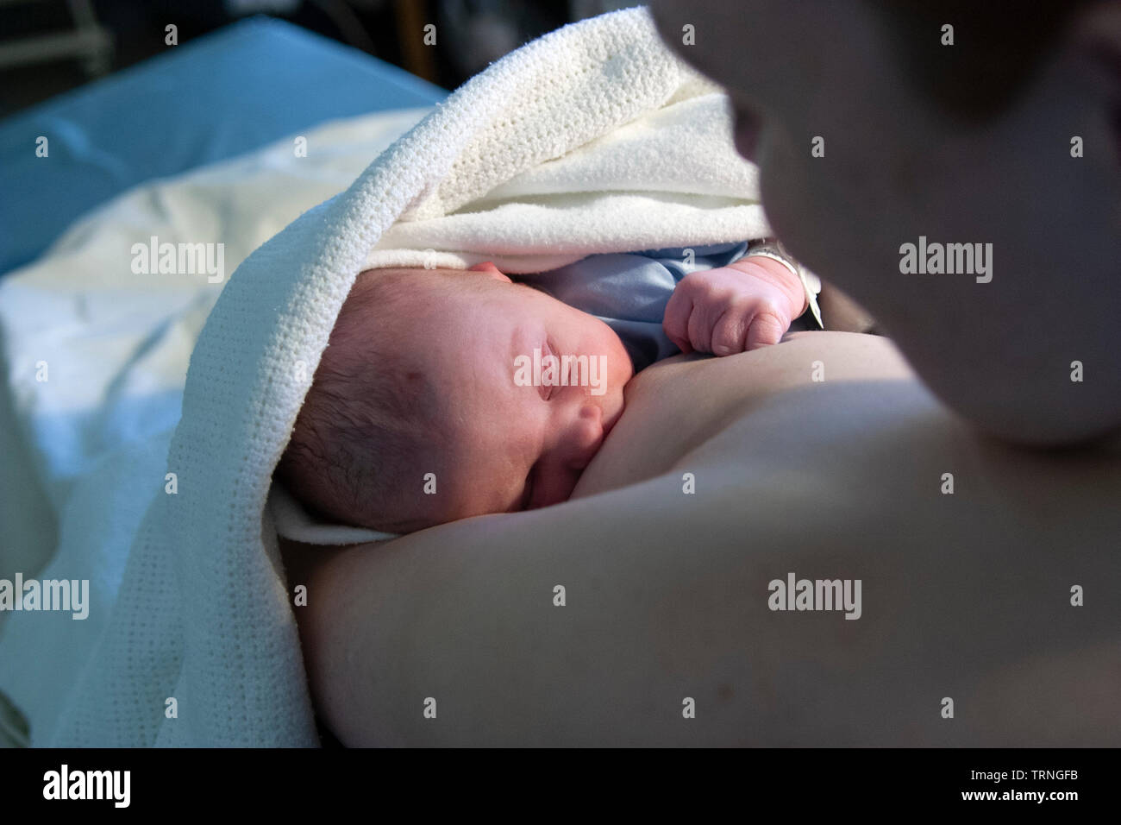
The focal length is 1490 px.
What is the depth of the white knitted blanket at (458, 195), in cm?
46.9
